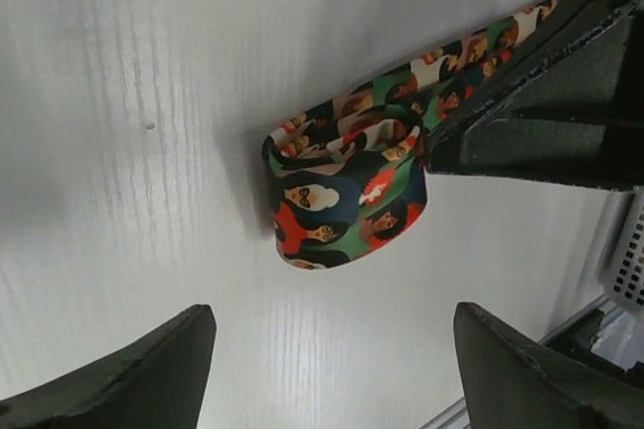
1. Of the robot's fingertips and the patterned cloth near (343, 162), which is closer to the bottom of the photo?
the robot's fingertips
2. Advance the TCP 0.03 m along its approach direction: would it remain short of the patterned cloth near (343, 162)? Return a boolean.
true
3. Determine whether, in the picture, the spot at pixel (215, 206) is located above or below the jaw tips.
above
